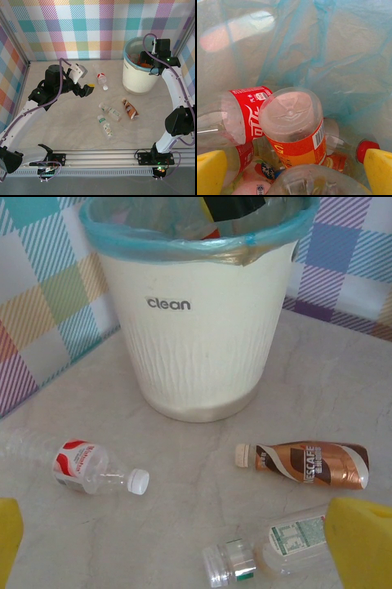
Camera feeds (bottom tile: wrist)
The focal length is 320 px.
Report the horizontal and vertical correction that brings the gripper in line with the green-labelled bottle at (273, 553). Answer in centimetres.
Right: 10.9 centimeters / down: 22.7 centimeters
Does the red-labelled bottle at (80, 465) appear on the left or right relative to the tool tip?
Left
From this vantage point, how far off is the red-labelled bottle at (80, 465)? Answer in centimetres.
41.6 centimeters
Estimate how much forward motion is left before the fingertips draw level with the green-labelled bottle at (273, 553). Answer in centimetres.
16.1 centimeters
